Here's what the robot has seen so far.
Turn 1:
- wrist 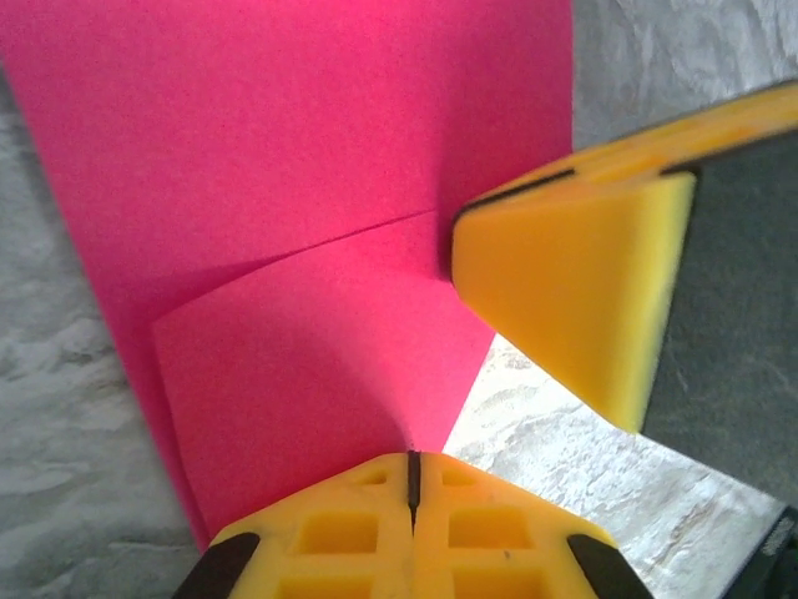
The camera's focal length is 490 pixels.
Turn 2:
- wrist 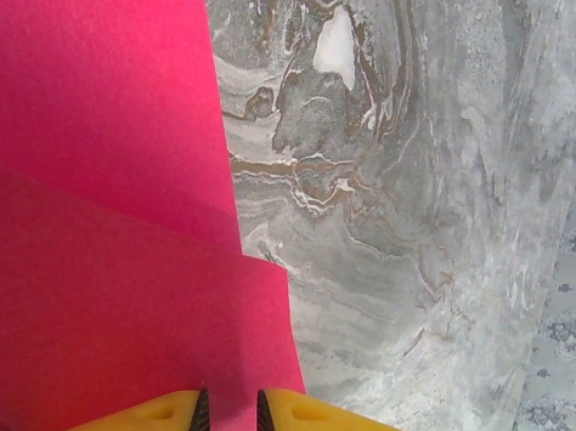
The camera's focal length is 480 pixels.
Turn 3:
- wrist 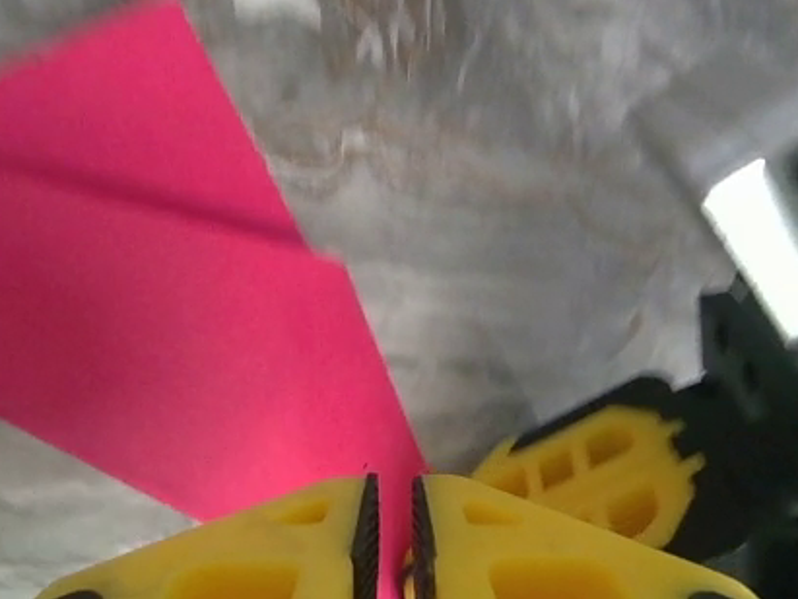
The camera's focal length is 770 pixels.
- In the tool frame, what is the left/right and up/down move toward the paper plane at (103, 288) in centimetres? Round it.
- left: 5 centimetres, up: 1 centimetre
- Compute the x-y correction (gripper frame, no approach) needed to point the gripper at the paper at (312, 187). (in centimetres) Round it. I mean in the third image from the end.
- left: 1 centimetre, up: 6 centimetres
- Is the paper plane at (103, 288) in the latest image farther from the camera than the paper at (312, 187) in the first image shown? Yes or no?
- yes
